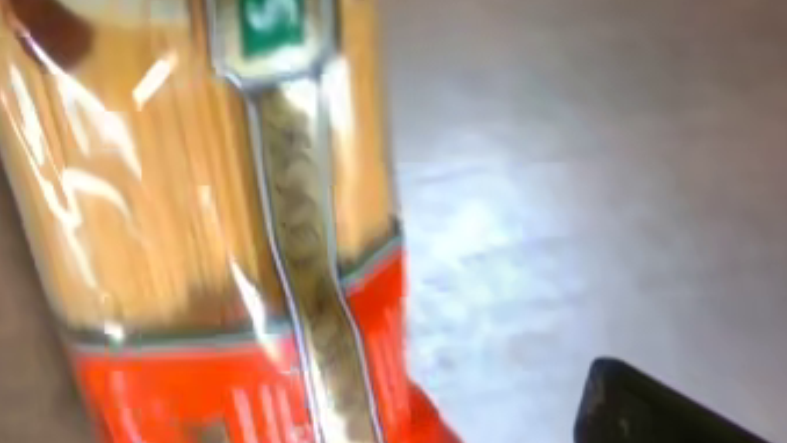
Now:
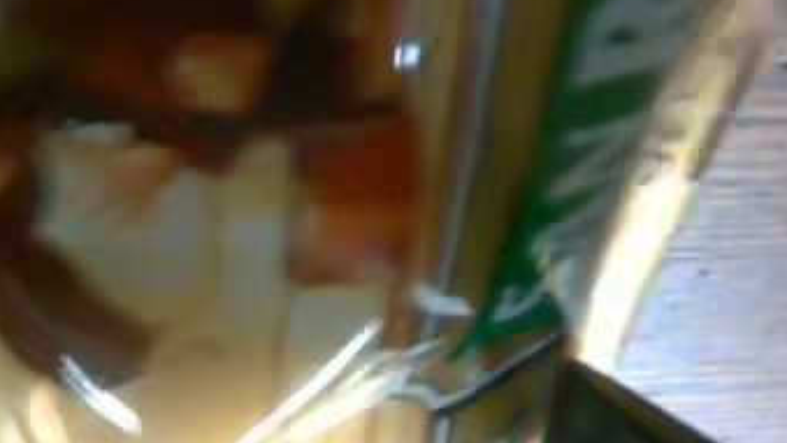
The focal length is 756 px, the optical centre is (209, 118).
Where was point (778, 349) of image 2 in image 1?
[509, 135]
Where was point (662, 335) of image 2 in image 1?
[432, 131]
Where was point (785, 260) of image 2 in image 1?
[484, 67]
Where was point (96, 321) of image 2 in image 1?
[72, 39]
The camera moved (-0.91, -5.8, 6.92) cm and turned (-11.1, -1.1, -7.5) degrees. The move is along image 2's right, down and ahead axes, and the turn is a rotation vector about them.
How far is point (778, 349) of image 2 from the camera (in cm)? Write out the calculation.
In image 1: (509, 135)
Lens distortion: too large to triangulate
Estimated depth ≈ 11.7 cm
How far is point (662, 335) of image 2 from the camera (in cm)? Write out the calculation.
In image 1: (432, 131)
Lens distortion: small
With the camera's turn undone = (432, 131) rotated by (11.1, 1.1, 7.5) degrees = (457, 14)
Disparity in y = 14 - 335 = -321 px
Pixels from centre = 14 - 118 = -104 px
Depth = (focal length · move down - pixels from centre · move ahead) / disparity = (756 · (-5.8) - (-104) · 6.92) / (-321) = (-4384.8 - (-719.68)) / (-321) = -3665.12 / (-321) = 11.4 cm
